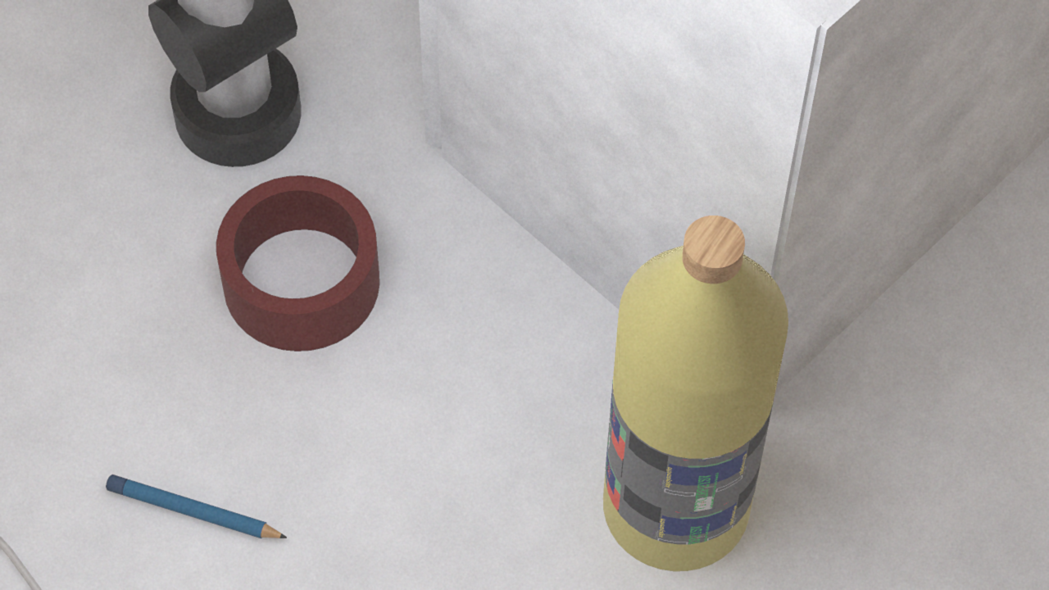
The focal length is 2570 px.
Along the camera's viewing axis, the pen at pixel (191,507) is 1.52 meters out.
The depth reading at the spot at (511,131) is 1.54 meters.
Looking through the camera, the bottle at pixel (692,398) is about 1.31 meters away.
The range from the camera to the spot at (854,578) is 1.51 meters.
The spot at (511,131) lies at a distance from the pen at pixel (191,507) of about 0.29 meters.
